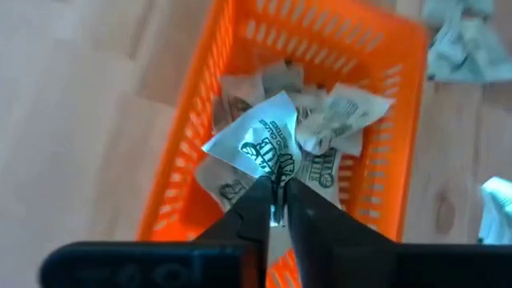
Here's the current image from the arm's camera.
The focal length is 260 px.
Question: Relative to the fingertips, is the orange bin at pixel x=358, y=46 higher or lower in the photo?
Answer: In the photo, the orange bin at pixel x=358, y=46 appears higher than the fingertips.

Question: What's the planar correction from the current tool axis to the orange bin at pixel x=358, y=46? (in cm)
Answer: The gripper should go 5.1 centimetres to the right and 5.9 centimetres up.

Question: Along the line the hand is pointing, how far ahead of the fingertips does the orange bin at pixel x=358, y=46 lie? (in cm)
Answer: Estimated 7.4 centimetres.

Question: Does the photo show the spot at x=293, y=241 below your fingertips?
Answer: Yes.

